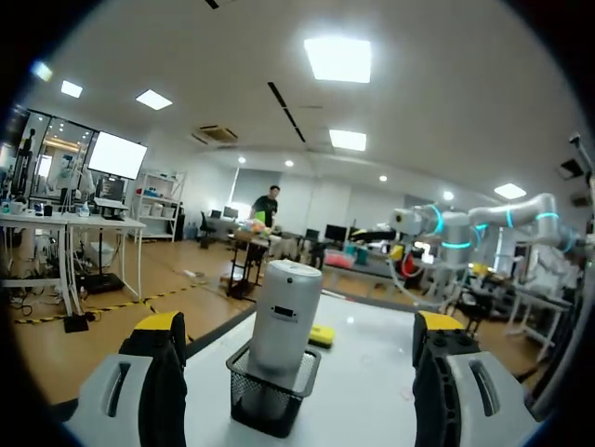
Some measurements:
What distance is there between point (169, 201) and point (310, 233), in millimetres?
3584 mm

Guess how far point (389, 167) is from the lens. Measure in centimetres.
371.2 cm

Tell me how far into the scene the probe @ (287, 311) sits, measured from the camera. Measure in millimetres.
136 mm

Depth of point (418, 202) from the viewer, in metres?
4.827 m

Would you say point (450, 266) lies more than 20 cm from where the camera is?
yes

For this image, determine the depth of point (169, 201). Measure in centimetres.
379.5 cm

